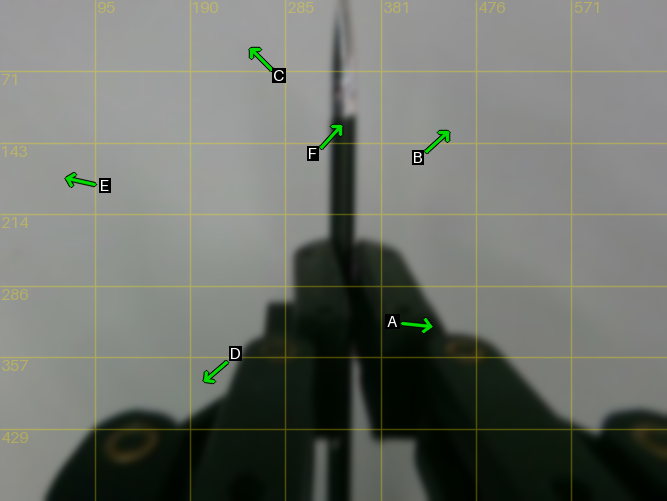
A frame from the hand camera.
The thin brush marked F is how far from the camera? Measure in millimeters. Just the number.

88

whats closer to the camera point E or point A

point A

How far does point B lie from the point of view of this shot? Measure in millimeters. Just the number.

156

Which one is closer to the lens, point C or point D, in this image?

point D

